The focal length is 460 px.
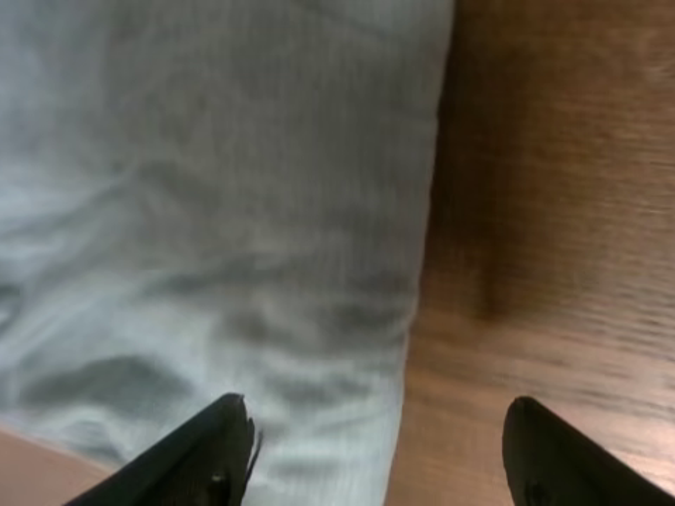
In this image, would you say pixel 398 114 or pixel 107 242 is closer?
pixel 398 114

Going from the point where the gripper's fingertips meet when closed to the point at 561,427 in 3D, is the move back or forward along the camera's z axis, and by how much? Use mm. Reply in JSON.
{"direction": "back", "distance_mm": 21}

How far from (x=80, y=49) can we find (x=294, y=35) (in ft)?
0.21

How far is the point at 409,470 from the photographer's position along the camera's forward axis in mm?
132

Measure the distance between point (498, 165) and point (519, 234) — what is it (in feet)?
0.06

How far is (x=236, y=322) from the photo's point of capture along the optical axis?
0.440ft

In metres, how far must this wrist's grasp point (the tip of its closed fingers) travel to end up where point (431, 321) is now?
0.03

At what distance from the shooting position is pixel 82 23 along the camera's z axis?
128 millimetres

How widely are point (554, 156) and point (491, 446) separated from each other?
7.8 cm

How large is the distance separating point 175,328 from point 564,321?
111 mm

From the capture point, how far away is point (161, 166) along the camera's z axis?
5.12 inches

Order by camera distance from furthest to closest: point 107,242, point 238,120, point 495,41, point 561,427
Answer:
point 107,242 → point 238,120 → point 495,41 → point 561,427

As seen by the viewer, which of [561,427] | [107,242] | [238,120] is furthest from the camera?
[107,242]

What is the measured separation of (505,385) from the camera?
115mm

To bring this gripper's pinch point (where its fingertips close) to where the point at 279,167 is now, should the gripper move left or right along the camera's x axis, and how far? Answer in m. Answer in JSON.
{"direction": "left", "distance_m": 0.023}

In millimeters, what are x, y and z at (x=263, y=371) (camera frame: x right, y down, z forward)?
(-21, 34, 135)

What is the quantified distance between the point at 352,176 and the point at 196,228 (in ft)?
0.16

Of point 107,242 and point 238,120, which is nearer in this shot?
point 238,120

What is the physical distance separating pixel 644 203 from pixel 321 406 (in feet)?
0.32

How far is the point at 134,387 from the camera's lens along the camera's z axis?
0.510ft

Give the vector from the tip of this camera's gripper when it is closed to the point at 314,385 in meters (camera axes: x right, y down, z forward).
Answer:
(-0.014, 0.003, 0.036)

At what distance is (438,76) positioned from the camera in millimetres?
104

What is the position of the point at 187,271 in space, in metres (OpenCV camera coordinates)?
(-0.043, 0.005, 0.136)

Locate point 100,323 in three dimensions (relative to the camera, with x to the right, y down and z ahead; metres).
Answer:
(-0.076, 0.023, 0.154)

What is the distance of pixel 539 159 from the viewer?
10.0cm

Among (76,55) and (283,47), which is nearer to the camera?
(283,47)

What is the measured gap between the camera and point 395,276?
118 millimetres
